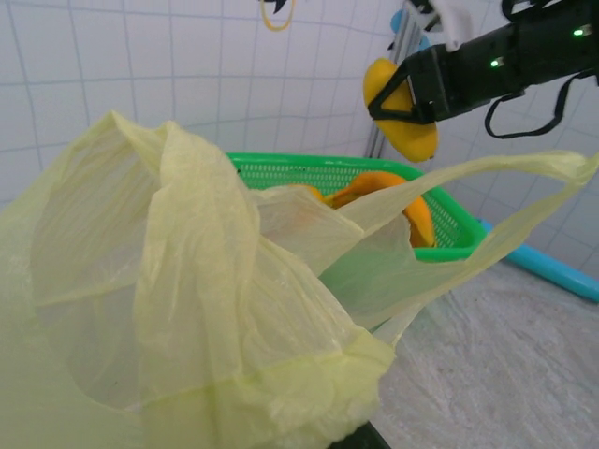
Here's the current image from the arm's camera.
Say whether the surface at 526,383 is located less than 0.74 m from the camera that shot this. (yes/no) Yes.
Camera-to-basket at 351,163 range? The camera is 0.632 m from the basket at 351,163.
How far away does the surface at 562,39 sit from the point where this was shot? Somewhere near 0.271 m.
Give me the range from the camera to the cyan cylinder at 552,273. It's roughly 0.569 m from the lens.
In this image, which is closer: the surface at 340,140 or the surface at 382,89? It looks like the surface at 382,89 is nearer.
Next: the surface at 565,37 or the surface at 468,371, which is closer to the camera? The surface at 565,37 is closer to the camera.
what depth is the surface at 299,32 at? 0.654 m.
